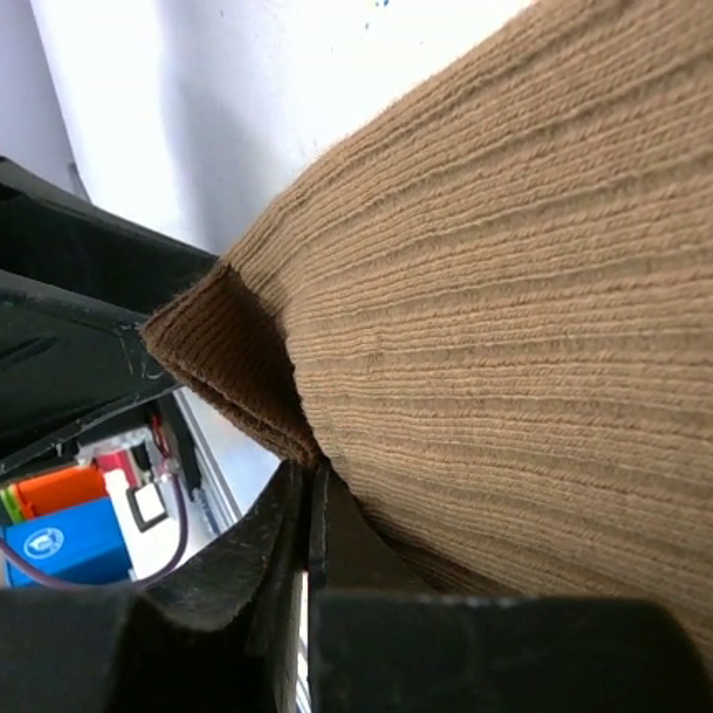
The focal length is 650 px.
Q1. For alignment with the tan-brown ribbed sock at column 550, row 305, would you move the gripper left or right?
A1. Right.

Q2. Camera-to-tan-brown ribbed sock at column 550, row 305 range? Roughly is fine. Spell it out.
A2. Sixty-six millimetres.

